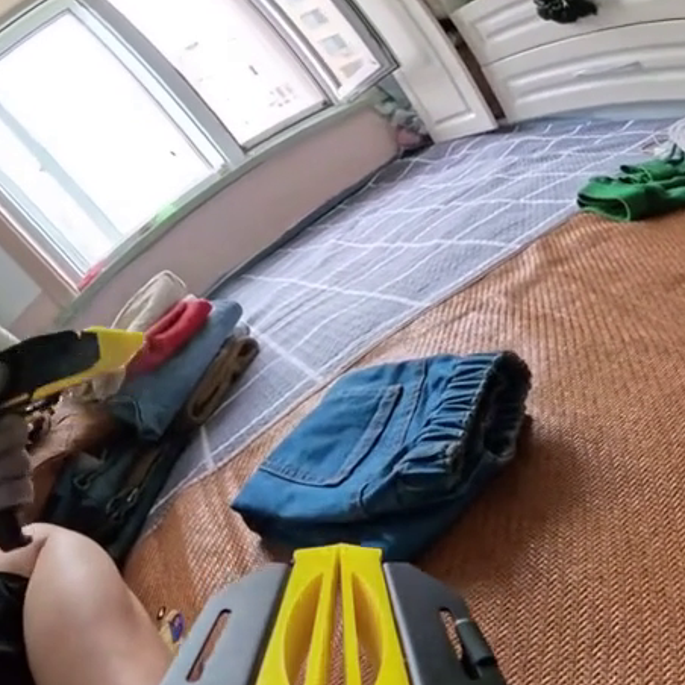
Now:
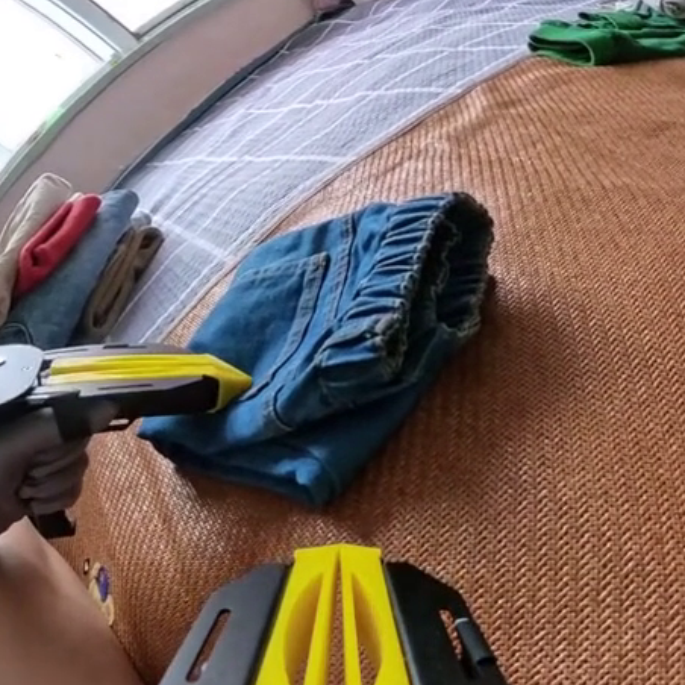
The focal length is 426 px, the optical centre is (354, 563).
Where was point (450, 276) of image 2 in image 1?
[496, 415]
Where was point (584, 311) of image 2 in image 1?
[596, 443]
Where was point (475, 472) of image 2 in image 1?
[504, 561]
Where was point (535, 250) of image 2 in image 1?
[564, 395]
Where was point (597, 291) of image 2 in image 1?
[608, 428]
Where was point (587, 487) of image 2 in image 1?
[587, 573]
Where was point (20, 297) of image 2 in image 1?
[134, 376]
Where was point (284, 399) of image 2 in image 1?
[369, 495]
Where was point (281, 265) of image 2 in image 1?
[364, 390]
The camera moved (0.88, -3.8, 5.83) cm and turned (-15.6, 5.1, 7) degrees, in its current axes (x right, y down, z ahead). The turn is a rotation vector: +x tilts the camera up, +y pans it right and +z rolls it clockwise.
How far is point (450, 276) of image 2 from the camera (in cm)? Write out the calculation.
Same point in image 1: (496, 415)
Lens distortion: too large to triangulate
Depth by eye ≈ 20.5 cm
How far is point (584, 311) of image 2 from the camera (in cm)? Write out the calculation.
Same point in image 1: (596, 443)
Lens distortion: too large to triangulate
Depth by eye ≈ 18.6 cm
